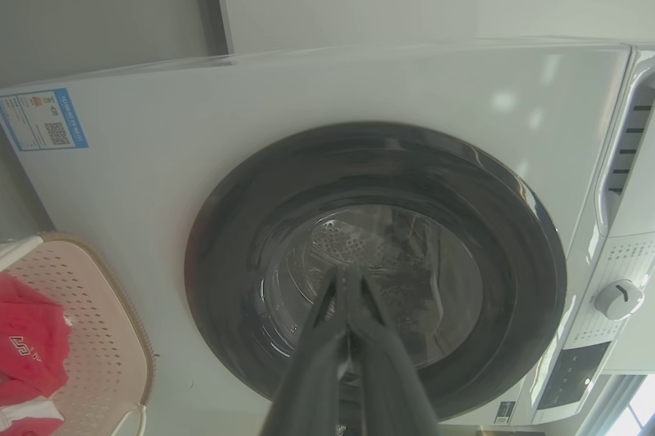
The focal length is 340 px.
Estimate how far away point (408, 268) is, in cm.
48.3
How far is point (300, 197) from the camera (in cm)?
39.0
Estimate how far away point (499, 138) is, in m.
0.349
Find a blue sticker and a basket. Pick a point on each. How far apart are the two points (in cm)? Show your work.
Blue sticker: pixel (37, 112), depth ≈ 39.1 cm
Basket: pixel (50, 259), depth ≈ 41.1 cm
Gap across the image ≈ 17.9 cm
Depth gap = 41.1 - 39.1 = 2.0 cm
Straight-line distance = √(gap across the image² + depth gap²) = √(17.9² + 2.0²) = 18.0 cm
